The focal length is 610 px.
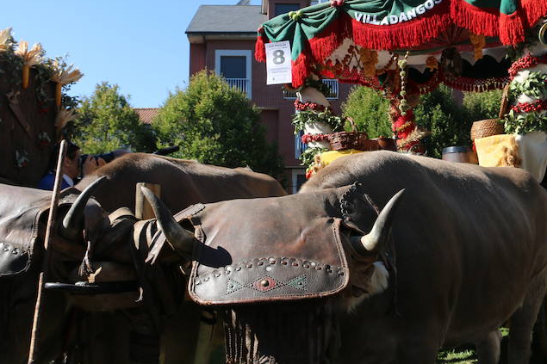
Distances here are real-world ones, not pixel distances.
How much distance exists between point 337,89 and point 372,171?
2396cm

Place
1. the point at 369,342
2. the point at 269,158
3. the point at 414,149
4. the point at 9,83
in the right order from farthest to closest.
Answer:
the point at 269,158
the point at 414,149
the point at 9,83
the point at 369,342

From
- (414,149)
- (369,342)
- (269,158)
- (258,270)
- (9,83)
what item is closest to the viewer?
(258,270)

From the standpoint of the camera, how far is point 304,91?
7593mm

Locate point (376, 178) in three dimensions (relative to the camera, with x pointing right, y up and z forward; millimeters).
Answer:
(593, 19, 3496)

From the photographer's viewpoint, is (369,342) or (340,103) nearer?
(369,342)

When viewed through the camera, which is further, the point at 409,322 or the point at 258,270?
the point at 409,322

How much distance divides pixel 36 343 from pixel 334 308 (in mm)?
1216

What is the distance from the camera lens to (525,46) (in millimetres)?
6077

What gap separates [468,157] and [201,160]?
17234 millimetres

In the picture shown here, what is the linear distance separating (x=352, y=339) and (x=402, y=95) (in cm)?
639

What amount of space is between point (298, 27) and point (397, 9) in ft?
4.26

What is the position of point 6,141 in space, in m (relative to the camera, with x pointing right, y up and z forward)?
(-2.35, 0.36, 5.35)

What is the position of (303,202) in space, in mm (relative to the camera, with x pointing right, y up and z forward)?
(139, -96, 2804)

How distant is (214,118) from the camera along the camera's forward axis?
23.7 meters

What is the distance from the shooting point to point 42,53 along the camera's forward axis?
18.9ft

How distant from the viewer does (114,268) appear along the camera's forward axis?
2.73m

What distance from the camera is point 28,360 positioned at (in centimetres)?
242

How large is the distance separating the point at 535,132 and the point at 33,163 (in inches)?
186

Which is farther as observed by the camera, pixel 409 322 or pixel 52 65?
pixel 52 65

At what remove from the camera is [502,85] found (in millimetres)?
9337

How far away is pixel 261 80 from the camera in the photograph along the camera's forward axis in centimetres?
2756

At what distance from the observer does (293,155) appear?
2769 cm
